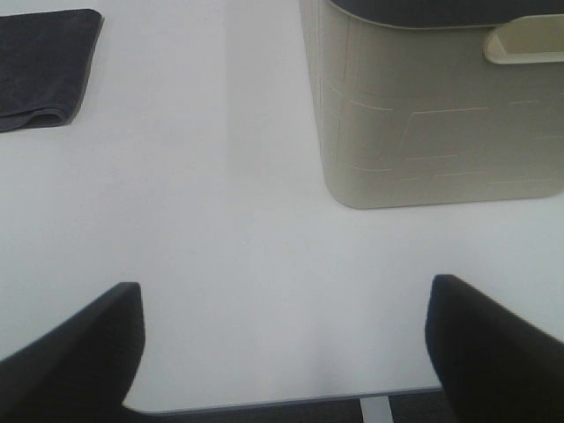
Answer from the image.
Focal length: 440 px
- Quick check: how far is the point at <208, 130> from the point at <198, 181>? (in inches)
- ~2.5in
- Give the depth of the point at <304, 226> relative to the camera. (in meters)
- ~0.383m
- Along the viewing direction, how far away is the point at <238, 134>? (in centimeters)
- ~44.2cm
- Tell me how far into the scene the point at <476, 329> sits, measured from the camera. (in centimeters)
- ~9.5cm
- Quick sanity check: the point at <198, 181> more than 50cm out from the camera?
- no
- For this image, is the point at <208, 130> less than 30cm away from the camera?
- no
